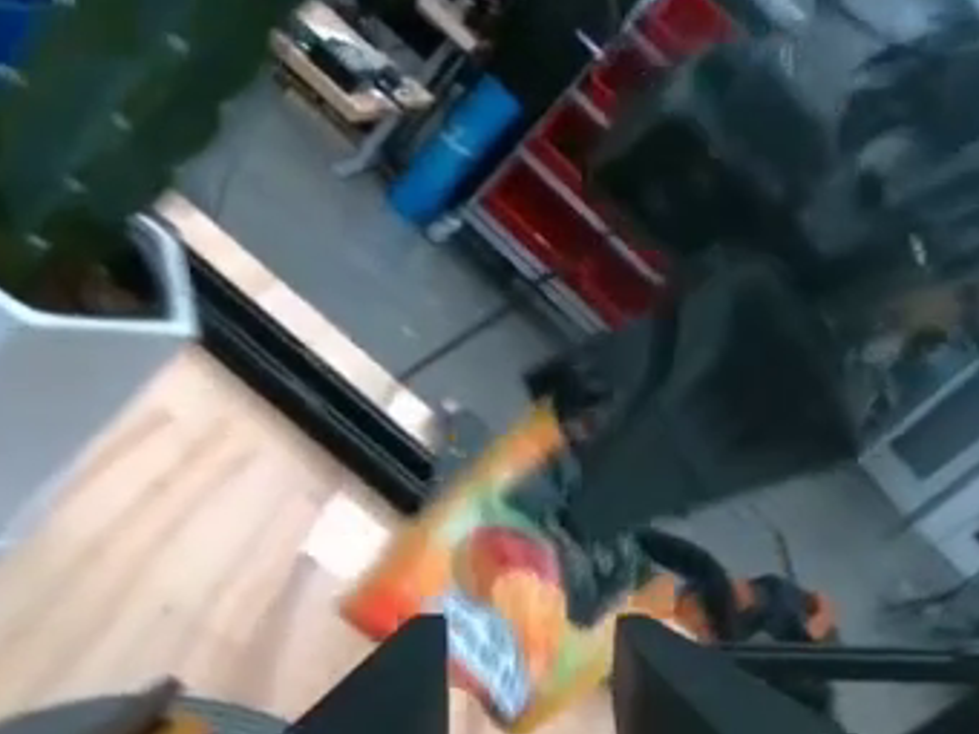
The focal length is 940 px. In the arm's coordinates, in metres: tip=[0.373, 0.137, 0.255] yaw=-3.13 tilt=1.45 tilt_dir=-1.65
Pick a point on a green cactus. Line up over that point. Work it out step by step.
Green cactus: pixel (151, 44)
Where the gripper would land: below the picture
Error right in the picture: about -0.115 m
Error up in the picture: about 0.226 m
Picture right, in the arm's axes = (cos(yaw), sin(yaw)) = (cos(-3.13), sin(-3.13)) = (-1.000, -0.012)
Picture up, in the arm's axes = (-sin(yaw), cos(yaw)) = (0.012, -1.000)
Move = error right * picture right + error up * picture up = -0.115 * (-1.000, -0.012) + 0.226 * (0.012, -1.000) = (0.118, -0.225) m
Goal = tip + move = (0.373, 0.137) + (0.118, -0.225) = (0.491, -0.088) m
Distance to move = sqrt(0.118^2 + (-0.225)^2) = 0.254 m
Already lined up (within 0.02 m)? 0.254 >= 0.02, so no
